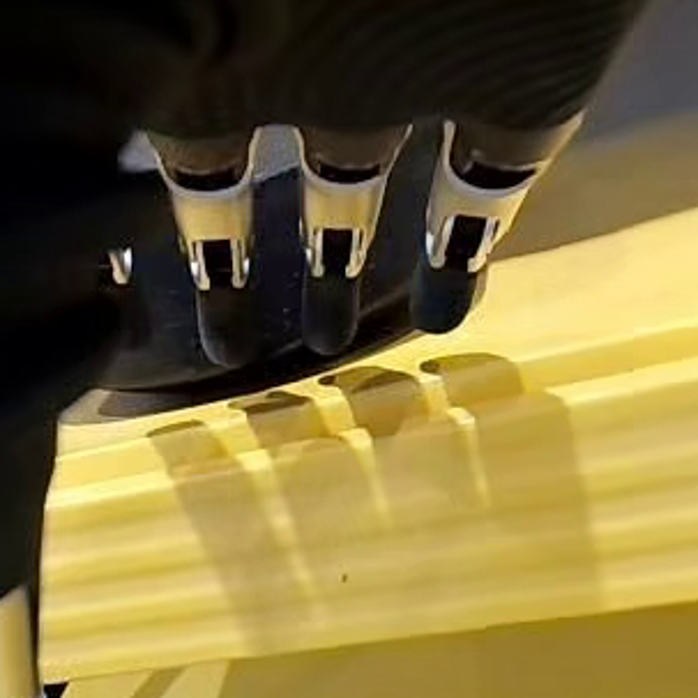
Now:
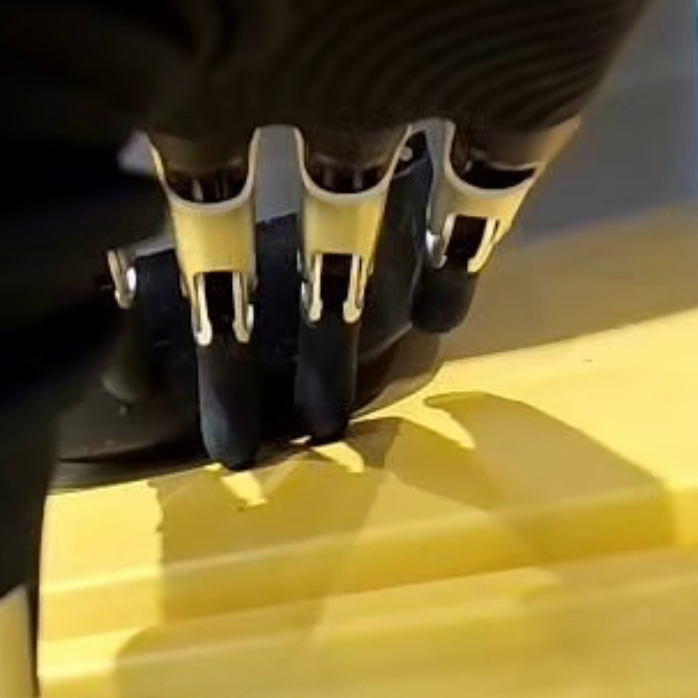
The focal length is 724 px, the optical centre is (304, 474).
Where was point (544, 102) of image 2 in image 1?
on the gripper
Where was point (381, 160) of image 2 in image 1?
on the gripper
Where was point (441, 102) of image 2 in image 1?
on the gripper
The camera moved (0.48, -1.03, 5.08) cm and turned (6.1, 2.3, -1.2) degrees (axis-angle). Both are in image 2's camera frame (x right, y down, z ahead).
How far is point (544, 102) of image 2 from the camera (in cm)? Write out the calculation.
Same point in image 1: it moves with the camera, so can't triangulate
Depth ≈ 8.0 cm
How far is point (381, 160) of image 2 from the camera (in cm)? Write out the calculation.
Same point in image 1: it moves with the camera, so can't triangulate
Depth ≈ 12.8 cm
